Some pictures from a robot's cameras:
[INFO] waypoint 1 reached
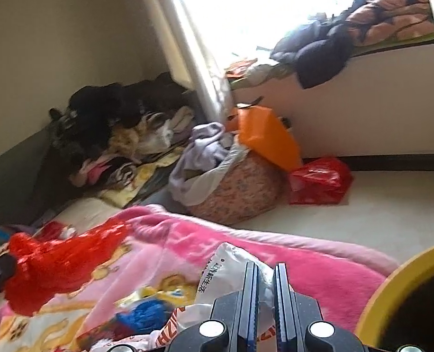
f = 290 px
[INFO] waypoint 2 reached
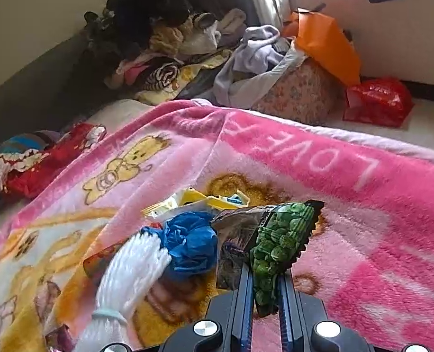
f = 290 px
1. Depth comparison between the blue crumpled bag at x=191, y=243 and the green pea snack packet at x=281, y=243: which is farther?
blue crumpled bag
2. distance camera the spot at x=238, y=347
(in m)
0.07
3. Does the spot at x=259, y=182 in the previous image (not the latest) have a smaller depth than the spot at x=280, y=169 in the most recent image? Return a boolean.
false
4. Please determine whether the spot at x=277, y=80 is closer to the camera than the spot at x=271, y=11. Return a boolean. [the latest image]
true
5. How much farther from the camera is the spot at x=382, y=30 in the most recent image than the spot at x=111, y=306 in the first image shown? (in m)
0.73
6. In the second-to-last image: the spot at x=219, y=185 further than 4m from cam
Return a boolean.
false
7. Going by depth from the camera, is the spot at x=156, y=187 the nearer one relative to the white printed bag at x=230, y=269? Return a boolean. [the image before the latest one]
false
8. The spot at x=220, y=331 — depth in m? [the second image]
0.07
